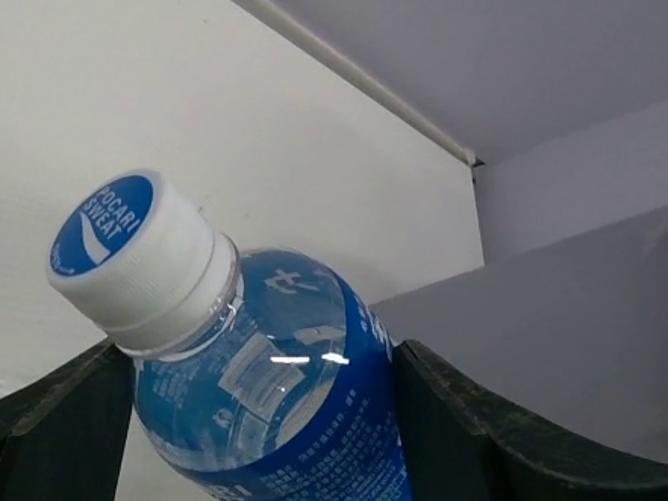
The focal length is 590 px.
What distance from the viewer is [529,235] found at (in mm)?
781

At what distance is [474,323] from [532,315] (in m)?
0.04

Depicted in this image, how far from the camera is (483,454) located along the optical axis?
0.08 metres

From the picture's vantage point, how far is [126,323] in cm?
10.9

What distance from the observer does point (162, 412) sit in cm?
12.2

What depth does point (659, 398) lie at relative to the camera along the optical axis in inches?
11.79

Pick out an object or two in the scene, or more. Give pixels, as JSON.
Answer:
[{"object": "clear plastic bottle", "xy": [270, 401]}]

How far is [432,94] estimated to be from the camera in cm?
67.6

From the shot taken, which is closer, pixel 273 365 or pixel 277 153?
pixel 273 365

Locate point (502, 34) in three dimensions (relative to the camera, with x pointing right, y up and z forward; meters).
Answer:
(0.160, 0.207, 0.593)

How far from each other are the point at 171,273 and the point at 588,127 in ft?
2.48

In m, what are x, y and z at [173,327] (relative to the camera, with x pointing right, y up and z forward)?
(-0.031, -0.015, 0.112)

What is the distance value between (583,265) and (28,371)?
0.31m

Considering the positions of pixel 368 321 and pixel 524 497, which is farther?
pixel 368 321

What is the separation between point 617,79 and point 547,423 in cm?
67.7

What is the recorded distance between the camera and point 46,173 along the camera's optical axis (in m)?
0.30

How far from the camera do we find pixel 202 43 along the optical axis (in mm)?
428

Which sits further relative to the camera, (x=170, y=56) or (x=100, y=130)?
(x=170, y=56)
